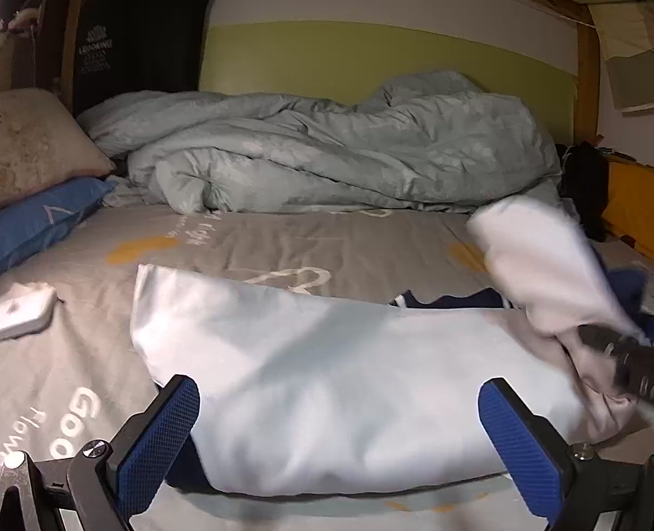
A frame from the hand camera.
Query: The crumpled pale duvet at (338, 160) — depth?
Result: 65.8 centimeters
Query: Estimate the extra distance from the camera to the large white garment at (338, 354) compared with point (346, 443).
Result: 6.0 centimeters
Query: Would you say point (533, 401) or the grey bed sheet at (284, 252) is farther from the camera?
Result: the grey bed sheet at (284, 252)
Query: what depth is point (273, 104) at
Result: 76.8 centimeters
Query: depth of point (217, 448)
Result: 14.8 centimeters
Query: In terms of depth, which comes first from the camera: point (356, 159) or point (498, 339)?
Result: point (498, 339)
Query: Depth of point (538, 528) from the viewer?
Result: 11.5 centimeters
